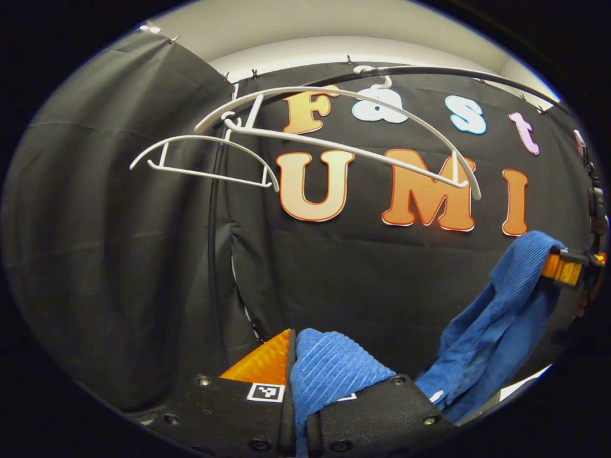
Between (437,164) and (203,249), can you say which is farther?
(203,249)

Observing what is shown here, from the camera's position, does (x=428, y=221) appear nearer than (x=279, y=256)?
Yes

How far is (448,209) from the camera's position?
1.898 ft

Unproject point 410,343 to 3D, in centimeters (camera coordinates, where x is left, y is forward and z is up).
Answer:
(-43.8, 62.7, -53.3)

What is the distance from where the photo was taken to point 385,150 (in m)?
0.65

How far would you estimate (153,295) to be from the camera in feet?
1.66

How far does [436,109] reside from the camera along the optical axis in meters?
0.56

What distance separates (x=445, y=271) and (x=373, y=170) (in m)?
0.49

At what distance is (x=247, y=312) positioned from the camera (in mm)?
908

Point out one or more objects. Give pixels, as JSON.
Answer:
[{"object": "dark rail", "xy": [468, 73]}, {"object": "blue garment", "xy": [487, 337]}, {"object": "large white hanger", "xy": [342, 137]}]

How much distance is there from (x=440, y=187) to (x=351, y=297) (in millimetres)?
567

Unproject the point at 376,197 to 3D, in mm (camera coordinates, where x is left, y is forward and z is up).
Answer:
(-252, 685, 128)

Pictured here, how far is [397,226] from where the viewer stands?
66.1 cm

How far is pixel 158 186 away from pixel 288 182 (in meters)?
0.51

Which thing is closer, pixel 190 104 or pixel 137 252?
pixel 137 252

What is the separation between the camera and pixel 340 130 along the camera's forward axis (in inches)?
27.72

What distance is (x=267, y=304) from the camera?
910 mm

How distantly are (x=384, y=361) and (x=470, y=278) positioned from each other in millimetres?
541
